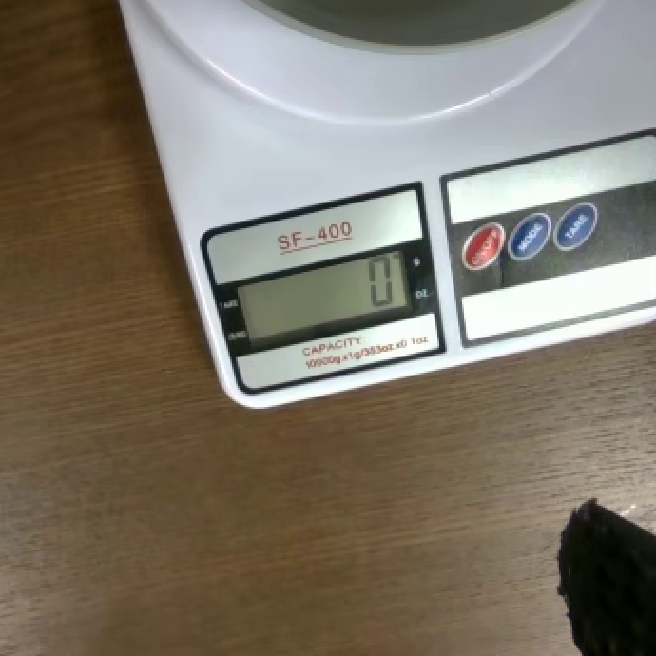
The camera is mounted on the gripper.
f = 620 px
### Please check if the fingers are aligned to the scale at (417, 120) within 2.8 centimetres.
No.

